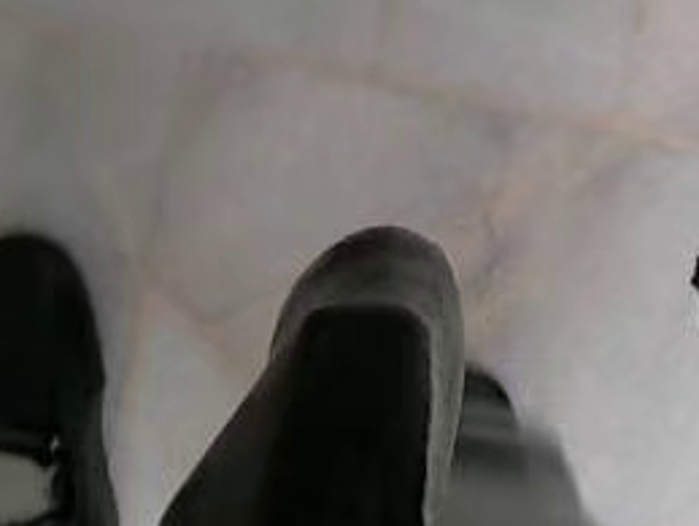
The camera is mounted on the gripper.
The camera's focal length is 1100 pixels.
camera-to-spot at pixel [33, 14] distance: 638 millimeters
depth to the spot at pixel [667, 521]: 640 millimeters
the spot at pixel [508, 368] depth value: 640 millimeters
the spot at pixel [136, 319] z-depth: 654 millimeters
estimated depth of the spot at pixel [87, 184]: 647 millimeters
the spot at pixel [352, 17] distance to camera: 628 millimeters
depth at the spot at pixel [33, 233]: 652 millimeters
